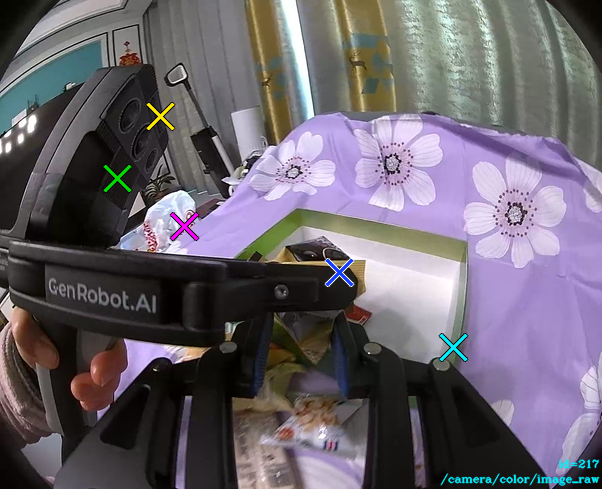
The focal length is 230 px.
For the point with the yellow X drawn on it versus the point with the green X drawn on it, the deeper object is the point with the yellow X drawn on it.
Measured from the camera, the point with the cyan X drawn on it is 154 millimeters away.
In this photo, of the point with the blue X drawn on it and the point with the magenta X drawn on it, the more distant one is the point with the magenta X drawn on it.
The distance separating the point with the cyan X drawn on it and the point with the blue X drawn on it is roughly 152 millimeters.
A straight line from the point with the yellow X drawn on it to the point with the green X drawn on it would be 49 millimeters long.
